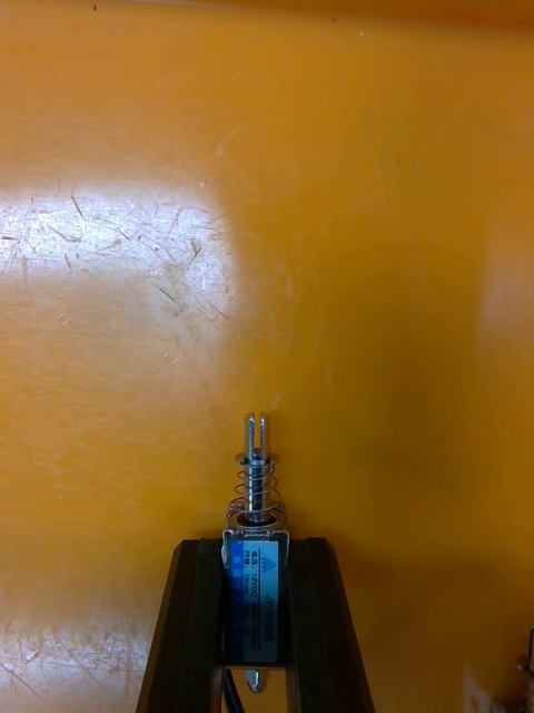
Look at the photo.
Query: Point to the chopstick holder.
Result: not visible
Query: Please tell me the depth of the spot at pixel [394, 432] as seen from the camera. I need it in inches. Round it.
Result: 4 inches
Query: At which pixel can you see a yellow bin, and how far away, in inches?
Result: [377, 224], 4 inches
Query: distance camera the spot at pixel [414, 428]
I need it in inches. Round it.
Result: 4 inches
